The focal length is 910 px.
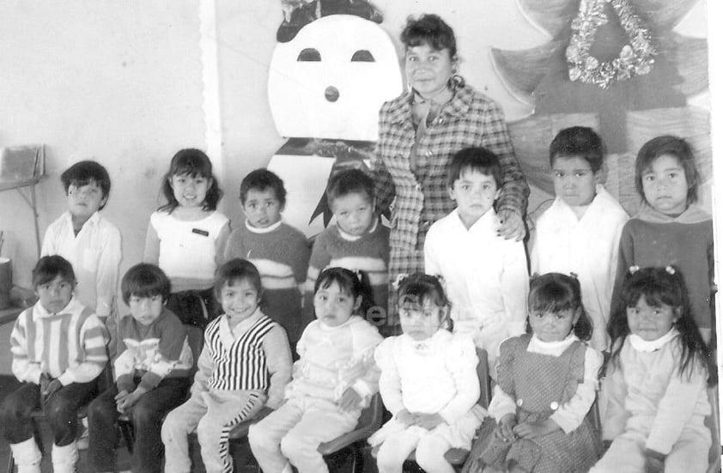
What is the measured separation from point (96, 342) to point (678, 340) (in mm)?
1547

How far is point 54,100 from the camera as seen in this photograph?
2.89 meters

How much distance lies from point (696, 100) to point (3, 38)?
209cm

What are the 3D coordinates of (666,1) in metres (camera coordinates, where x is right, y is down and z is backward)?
(0.73, -0.57, -2.18)

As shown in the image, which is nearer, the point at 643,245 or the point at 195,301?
the point at 643,245

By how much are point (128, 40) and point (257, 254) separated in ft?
2.66

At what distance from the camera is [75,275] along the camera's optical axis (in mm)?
2729

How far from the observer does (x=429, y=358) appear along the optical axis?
7.00ft

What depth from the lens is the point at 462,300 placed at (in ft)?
7.47

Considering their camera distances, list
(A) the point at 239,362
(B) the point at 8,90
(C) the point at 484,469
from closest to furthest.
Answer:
(C) the point at 484,469, (A) the point at 239,362, (B) the point at 8,90

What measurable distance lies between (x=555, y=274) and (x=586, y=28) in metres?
0.67

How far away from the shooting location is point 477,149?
2.19m

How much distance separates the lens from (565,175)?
2264 millimetres

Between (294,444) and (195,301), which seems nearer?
(294,444)

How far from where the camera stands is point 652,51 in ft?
7.29

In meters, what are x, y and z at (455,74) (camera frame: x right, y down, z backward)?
(0.24, -0.42, -2.34)

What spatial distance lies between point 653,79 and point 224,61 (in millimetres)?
1251

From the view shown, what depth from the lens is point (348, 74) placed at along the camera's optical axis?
262 cm

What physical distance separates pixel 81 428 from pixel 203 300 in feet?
1.61

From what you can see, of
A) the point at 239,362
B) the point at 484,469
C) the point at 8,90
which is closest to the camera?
the point at 484,469

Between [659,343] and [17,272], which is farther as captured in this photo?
[17,272]

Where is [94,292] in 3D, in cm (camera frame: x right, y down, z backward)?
(-84, 18, -284)

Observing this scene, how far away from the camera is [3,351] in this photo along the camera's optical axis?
311cm
